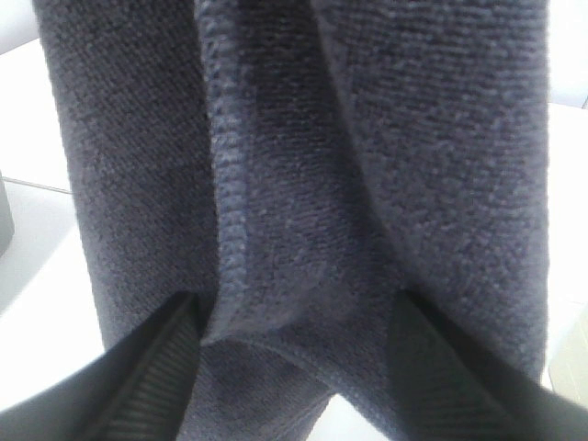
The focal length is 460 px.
[INFO] required fingertip move to reach the towel at pixel (294, 185): Left 0.0 cm; up 3.8 cm; forward 0.2 cm.
